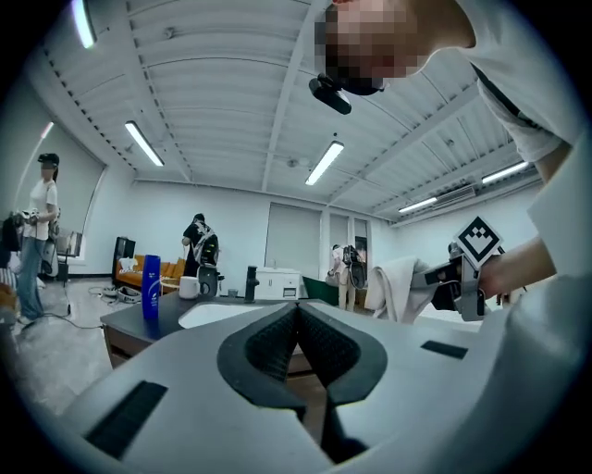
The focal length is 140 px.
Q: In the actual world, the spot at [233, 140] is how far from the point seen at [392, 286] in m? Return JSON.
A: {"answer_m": 2.90}
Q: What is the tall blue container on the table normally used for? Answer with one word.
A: Drinking
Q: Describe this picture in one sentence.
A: A wide-angle view past a pair of dark gripper jaws shows a white-walled room with ceiling lights, where a person leans in close at the right and several other people stand in the background.
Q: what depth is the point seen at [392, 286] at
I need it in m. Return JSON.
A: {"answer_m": 0.20}
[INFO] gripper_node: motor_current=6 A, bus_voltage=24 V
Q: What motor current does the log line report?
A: The log line reports a motor current of 6 A.
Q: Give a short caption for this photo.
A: Gripper's view of a busy workroom
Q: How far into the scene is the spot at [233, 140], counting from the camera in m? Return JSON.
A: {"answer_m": 2.07}
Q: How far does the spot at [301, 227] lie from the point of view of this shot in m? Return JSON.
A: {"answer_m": 4.07}
